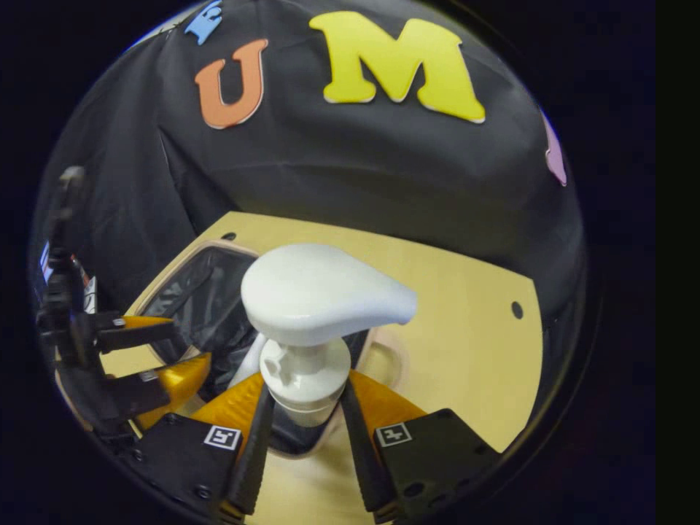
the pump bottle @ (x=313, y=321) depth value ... 0.065 m.
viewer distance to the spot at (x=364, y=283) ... 0.077 m.
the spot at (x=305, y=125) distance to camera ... 0.438 m.
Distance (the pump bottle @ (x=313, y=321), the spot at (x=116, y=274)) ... 0.919 m.
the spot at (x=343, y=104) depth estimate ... 0.400 m.
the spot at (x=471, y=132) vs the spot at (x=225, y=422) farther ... The spot at (x=471, y=132).
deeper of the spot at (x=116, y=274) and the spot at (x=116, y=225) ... The spot at (x=116, y=274).
